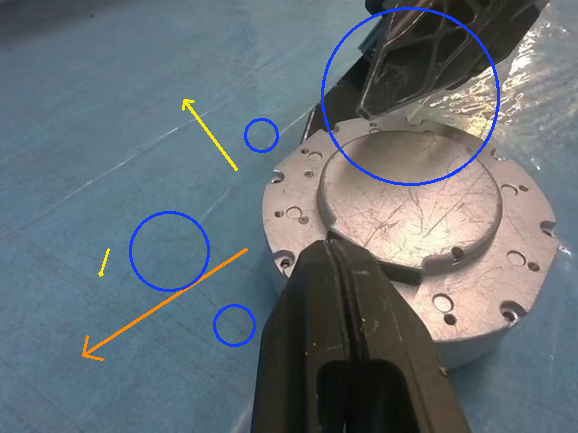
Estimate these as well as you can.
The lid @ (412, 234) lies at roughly one hundred millimetres from the camera.
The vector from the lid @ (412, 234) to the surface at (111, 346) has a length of one hundred ten millimetres.
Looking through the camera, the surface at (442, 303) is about ninety-two millimetres away.
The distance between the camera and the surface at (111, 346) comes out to one hundred twenty-six millimetres.
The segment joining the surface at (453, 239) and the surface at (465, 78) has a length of sixty-five millimetres.
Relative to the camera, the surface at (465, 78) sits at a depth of one hundred twenty-five millimetres.
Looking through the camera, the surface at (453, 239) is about ninety-eight millimetres away.
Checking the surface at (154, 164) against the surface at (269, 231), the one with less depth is the surface at (269, 231).
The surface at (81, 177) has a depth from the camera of one hundred ninety-four millimetres.
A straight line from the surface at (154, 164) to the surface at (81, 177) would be forty millimetres long.
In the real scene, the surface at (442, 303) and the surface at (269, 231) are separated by fifty-four millimetres, point to point.
